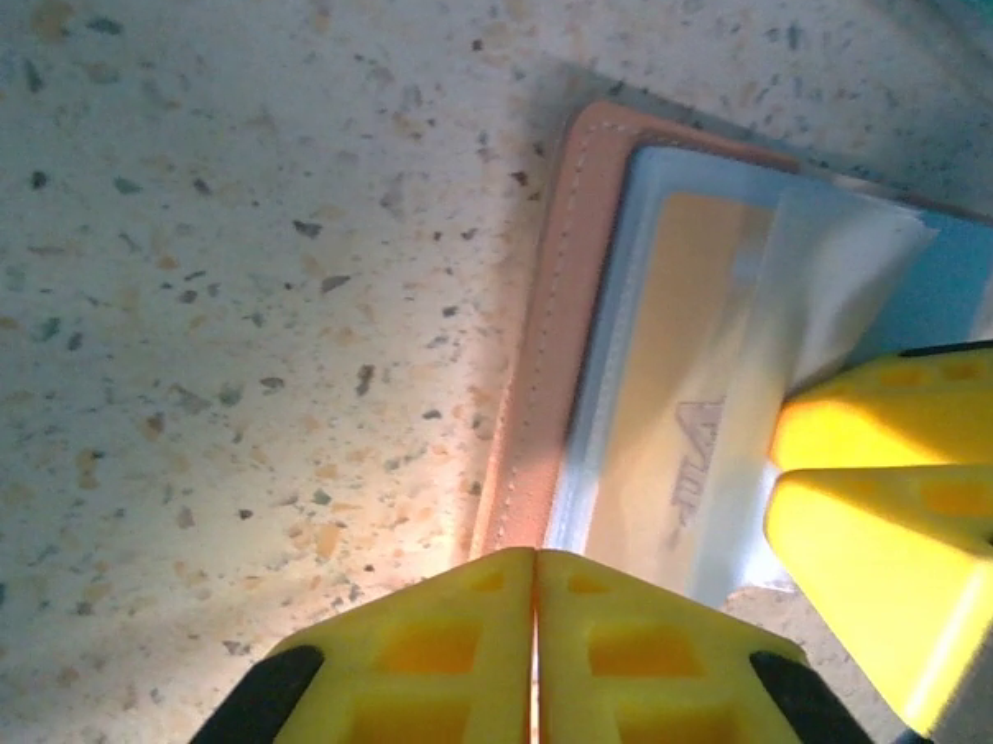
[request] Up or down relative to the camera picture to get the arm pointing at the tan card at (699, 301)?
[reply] up
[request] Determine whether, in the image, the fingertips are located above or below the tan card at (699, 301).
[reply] below
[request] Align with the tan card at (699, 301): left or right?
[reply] right
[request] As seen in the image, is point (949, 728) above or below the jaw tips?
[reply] below
